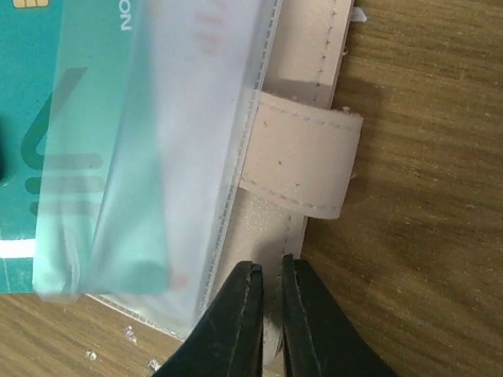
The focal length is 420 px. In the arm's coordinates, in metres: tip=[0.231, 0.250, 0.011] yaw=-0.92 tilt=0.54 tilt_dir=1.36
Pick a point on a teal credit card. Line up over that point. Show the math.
Teal credit card: at (32, 20)
Where the gripper would land: (273, 284)
Gap right in the image ~ -0.051 m
Gap up in the image ~ 0.060 m
Image right, in the arm's axes = (cos(yaw), sin(yaw)) = (cos(-0.92), sin(-0.92)) = (0.606, -0.796)
Image up, in the arm's axes = (-sin(yaw), cos(yaw)) = (0.796, 0.606)
Move = gap right * image right + gap up * image up = -0.051 * (0.606, -0.796) + 0.060 * (0.796, 0.606) = (0.017, 0.077) m
Target = tip + move = (0.231, 0.250) + (0.017, 0.077) = (0.248, 0.327) m
Length of the move = sqrt(0.017**2 + 0.077**2) = 0.079 m
Lined up before moving (within 0.02 m)? 0.079 >= 0.02, so no
